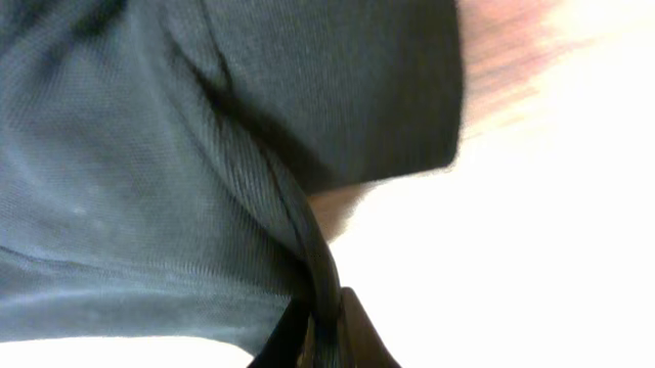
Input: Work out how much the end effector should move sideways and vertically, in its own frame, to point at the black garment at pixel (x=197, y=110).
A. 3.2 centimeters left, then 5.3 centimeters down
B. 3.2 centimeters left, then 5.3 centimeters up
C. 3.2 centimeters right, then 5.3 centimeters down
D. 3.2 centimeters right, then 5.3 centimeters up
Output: B
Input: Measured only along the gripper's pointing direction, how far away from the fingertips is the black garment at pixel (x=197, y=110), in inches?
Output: 0.4 inches
